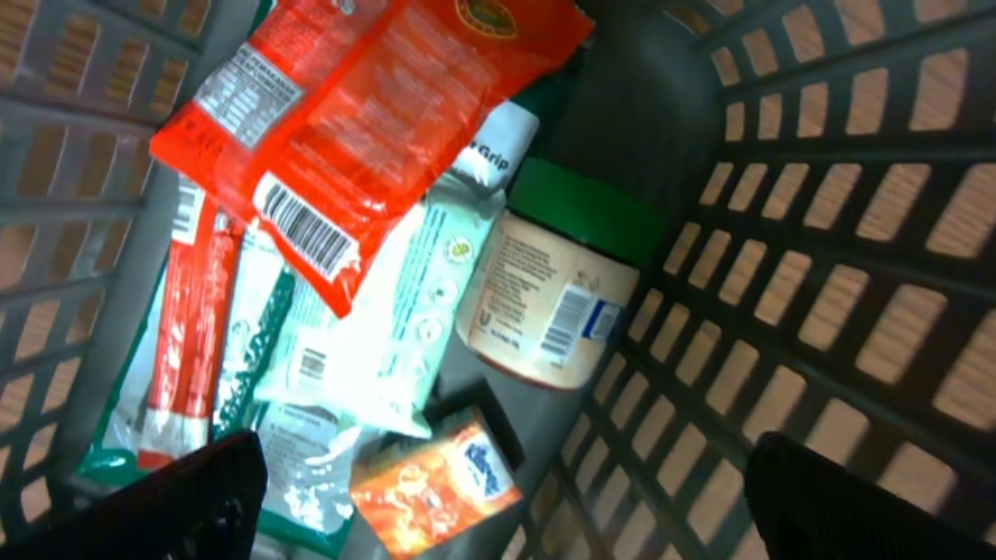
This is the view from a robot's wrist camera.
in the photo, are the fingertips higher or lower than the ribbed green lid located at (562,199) Lower
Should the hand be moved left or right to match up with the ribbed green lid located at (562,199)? Right
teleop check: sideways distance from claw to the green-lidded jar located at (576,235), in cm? Right: 2.9 centimetres
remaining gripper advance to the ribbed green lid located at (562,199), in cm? 11.6 centimetres
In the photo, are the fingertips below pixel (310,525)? No
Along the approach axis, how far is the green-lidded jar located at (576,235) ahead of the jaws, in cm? 10.9 centimetres
